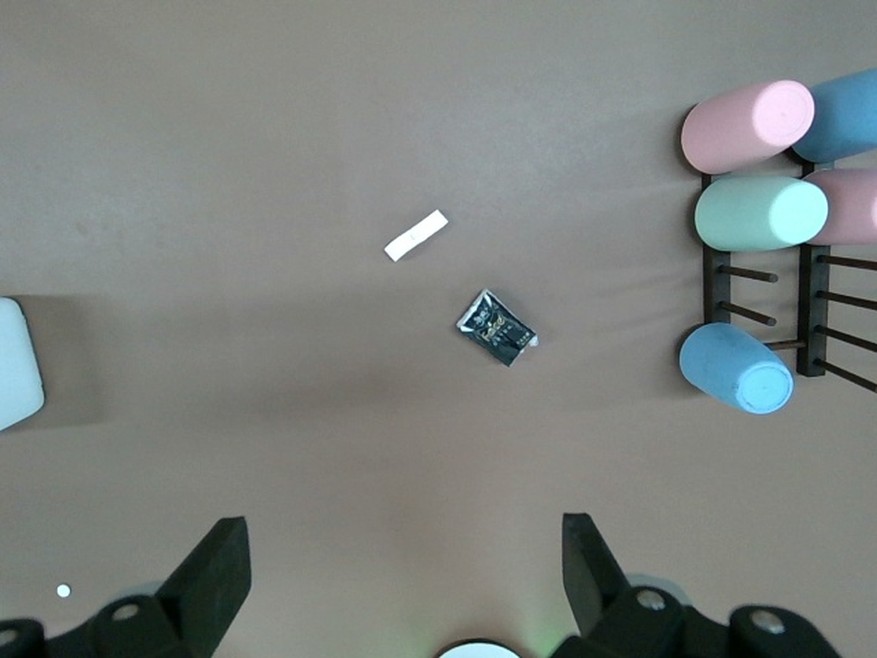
Q1. From the black printed packet, is the gripper toward the left or right edge of the image? Answer in JSON.
A1. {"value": "left"}

Q2. Can you tell me whether the gripper should move up or down in the image to get away from the white strip? Answer in JSON.
A2. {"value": "down"}

Q3. To avoid the black printed packet, does the gripper need to move down or up in the image? Answer in JSON.
A3. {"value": "down"}

